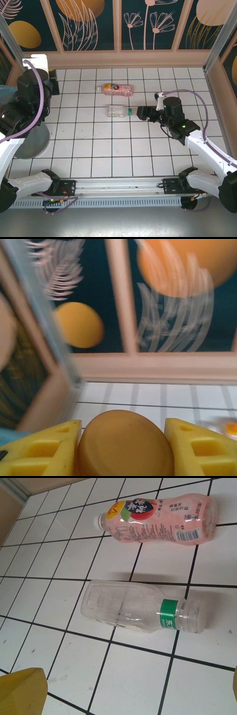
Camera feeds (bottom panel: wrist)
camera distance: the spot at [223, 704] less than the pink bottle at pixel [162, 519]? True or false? True
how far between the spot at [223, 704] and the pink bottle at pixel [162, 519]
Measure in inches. Estimated: 9.6 in.
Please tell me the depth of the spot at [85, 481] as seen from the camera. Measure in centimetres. Looks like 59.5 cm.
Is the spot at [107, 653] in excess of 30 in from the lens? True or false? False
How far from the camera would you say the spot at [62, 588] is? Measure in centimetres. 45.0 cm or so.
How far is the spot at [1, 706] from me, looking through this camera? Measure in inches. Looks like 2.7 in.
